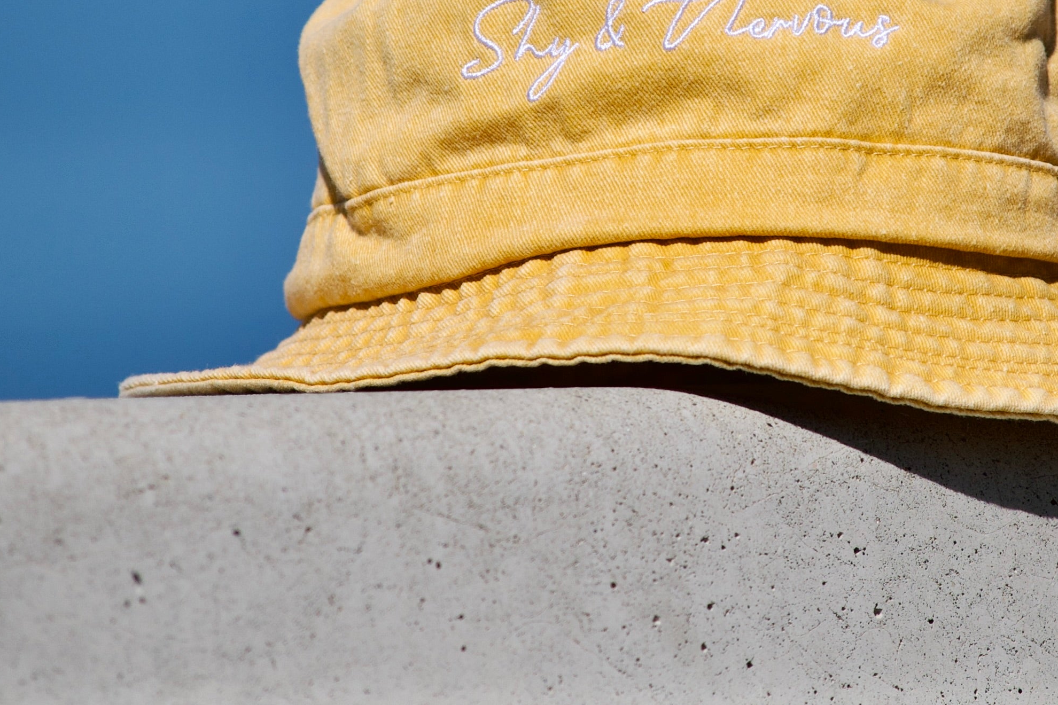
how far between the yellow bucket hat seen at x=745, y=137 and the white embroidery seen at x=674, y=30
Measure in m. Leave out the unit.
Answer: 0.032
Please estimate the real-world length of the white embroidery seen at x=674, y=30, taking its longest visible dimension. Measure in m. Leave out the unit.
Answer: 0.106
